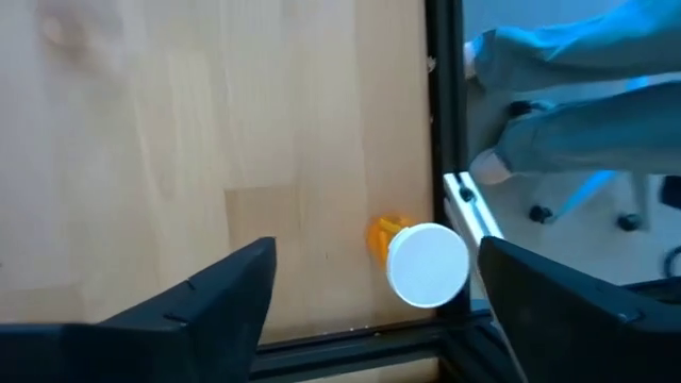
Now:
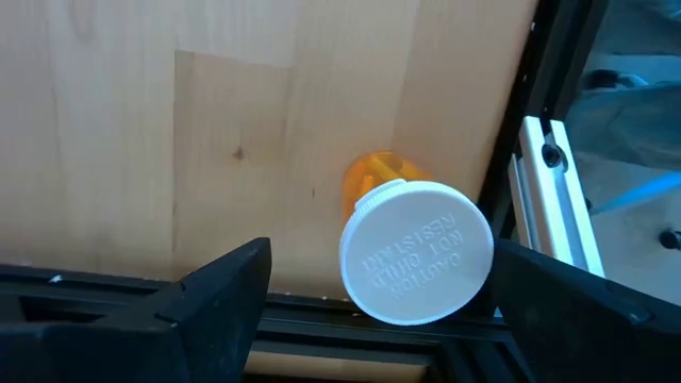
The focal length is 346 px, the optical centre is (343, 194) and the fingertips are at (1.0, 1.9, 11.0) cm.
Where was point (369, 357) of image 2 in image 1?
[396, 361]
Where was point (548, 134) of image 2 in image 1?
[460, 182]
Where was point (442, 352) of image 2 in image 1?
[443, 343]
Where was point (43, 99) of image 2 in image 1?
[144, 241]
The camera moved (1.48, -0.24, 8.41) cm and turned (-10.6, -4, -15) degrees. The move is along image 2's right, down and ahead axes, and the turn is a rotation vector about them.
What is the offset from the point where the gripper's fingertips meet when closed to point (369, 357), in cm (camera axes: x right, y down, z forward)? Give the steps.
Match in image 1: (396, 361)
Lens distortion: small
Without the rotation = (396, 361) rotated by (10.6, 4, 15) degrees = (382, 300)
Disparity in y = 300 - 357 = -57 px
Pixels from centre = 300 - 194 = 106 px
Depth = (focal length · move down - pixels from centre · move ahead) / disparity = (346 · (-0.24) - 106 · 8.41) / (-57) = (-83.04 - 891.46) / (-57) = -974.5 / (-57) = 17.1 cm
Right of the camera = (x - centre x) · depth / focal length = (369 - 343) · 17.1 / 346 = 1.3 cm
Down from the camera = (y - centre y) · depth / focal length = (357 - 194) · 17.1 / 346 = 8.1 cm
Offset = (right, down, depth) - fingertips = (1.3, 8.1, 17.1) - (1.0, 1.9, 11.0) = (0.3, 6.2, 6.1) cm
Would closing now pinch that exact spot? no
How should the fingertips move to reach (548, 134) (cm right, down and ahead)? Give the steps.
Match in image 1: (460, 182)
Lens distortion: small
Without the rotation = (460, 182) rotated by (10.6, 4, 15) degrees = (497, 152)
Disparity in x = 497 - 548 = -51 px
Pixels from centre = 497 - 343 = 154 px
Depth = (focal length · move right - pixels from centre · move ahead) / disparity = (346 · 1.48 - 154 · 8.41) / (-51) = (512.08 - 1295.14) / (-51) = -783.06 / (-51) = 15.4 cm
Right of the camera = (x - centre x) · depth / focal length = (548 - 343) · 15.4 / 346 = 9.1 cm
Down from the camera = (y - centre y) · depth / focal length = (134 - 194) · 15.4 / 346 = -2.7 cm
Offset = (right, down, depth) - fingertips = (9.1, -2.7, 15.4) - (1.0, 1.9, 11.0) = (8.1, -4.6, 4.4) cm
Would closing now pinch that exact spot? no
